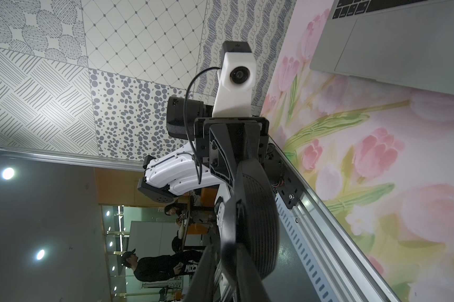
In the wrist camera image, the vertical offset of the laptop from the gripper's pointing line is 11 cm up.
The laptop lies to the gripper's right.
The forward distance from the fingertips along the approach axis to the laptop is 22 cm.
